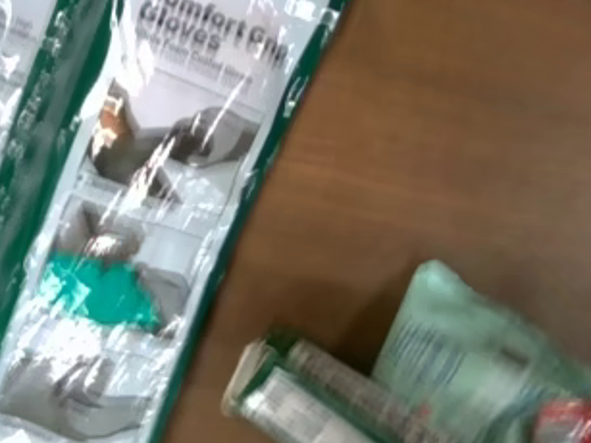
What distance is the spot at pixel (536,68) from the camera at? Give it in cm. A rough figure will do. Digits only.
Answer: 23
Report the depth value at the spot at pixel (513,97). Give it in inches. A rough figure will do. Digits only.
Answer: 9
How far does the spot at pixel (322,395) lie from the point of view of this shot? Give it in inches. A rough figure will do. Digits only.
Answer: 8
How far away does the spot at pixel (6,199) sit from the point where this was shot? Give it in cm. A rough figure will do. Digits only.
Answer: 20
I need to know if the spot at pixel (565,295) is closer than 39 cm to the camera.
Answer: yep
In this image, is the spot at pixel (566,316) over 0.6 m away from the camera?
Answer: nope
